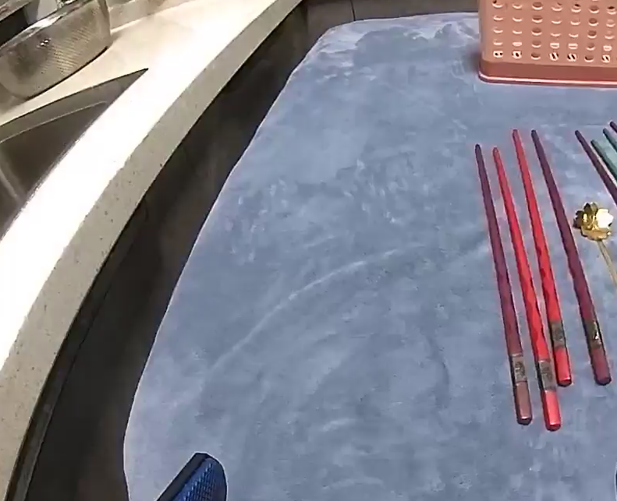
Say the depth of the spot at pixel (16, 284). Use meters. The spot at pixel (16, 284) lies at roughly 0.313 m from the camera.
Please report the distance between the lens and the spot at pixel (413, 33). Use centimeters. The range from the camera to the spot at pixel (413, 33) is 59.7 cm.
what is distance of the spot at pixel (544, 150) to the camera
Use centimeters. From the viewpoint of this photo, the spot at pixel (544, 150) is 35.9 cm away.
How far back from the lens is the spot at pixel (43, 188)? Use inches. The camera sees the spot at pixel (43, 188) at a depth of 16.2 in.
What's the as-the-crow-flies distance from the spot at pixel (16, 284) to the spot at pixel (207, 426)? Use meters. The actual distance between the spot at pixel (16, 284) and the spot at pixel (207, 426) is close to 0.184 m.
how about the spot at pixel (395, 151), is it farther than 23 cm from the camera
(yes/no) yes
